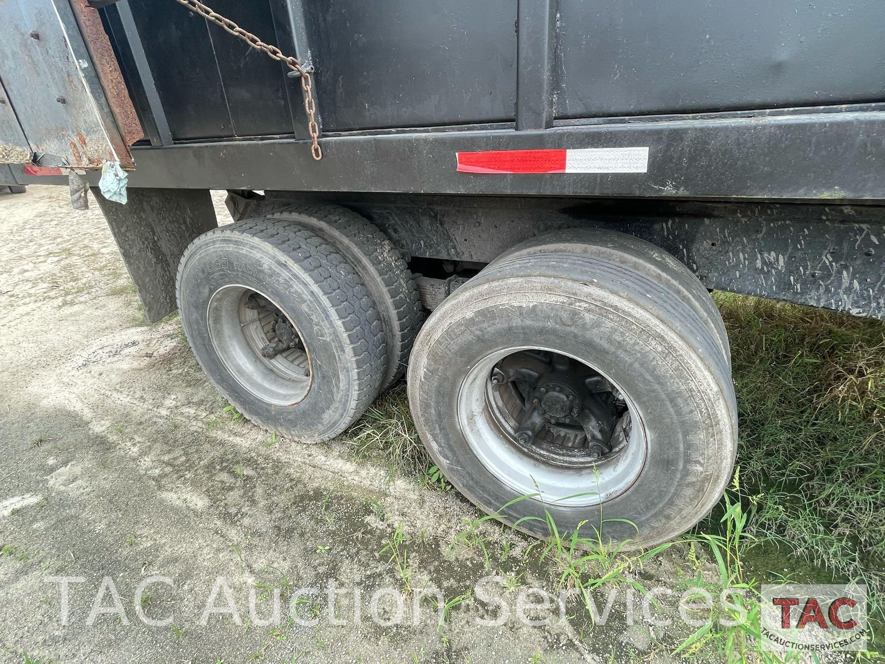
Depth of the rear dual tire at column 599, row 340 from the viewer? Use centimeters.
I'd say 143 centimeters.
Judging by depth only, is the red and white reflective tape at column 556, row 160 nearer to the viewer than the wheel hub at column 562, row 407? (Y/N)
Y
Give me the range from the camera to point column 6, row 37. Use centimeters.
I'd estimate 170 centimeters.
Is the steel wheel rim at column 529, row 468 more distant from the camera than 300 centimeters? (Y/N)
N
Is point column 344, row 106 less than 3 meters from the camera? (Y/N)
Y
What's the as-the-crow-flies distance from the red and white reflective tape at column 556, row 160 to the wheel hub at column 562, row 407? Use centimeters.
Straight line: 82 centimeters.
